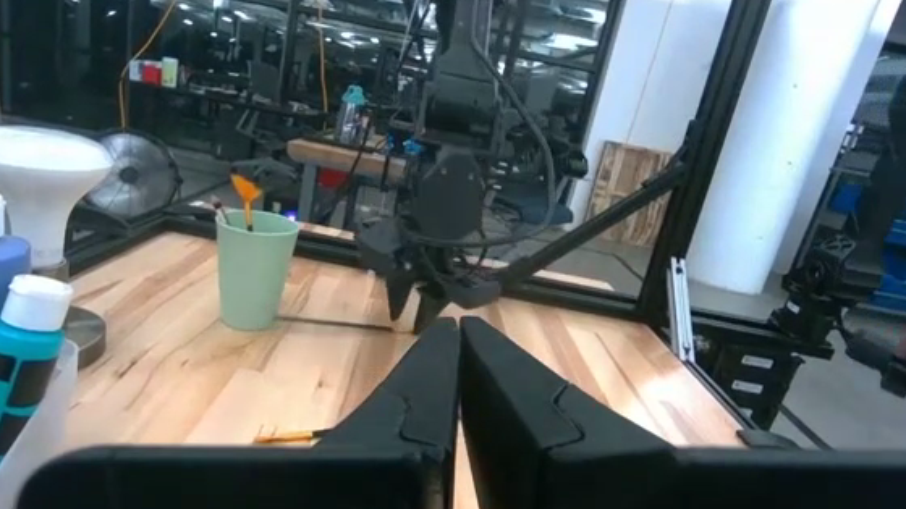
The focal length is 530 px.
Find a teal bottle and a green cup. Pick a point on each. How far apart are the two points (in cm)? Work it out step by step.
Teal bottle: pixel (16, 356), depth ~ 25.1 cm
Green cup: pixel (254, 252), depth ~ 49.2 cm
Gap in the image plane ~ 6.3 cm
Depth gap = 49.2 - 25.1 = 24.1 cm
Total distance = sqrt(gap in the image plane**2 + depth gap**2) = sqrt(6.3**2 + 24.1**2) = 24.9 cm
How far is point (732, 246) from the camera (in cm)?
377.4
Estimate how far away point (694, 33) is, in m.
4.180
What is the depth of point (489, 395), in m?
0.078
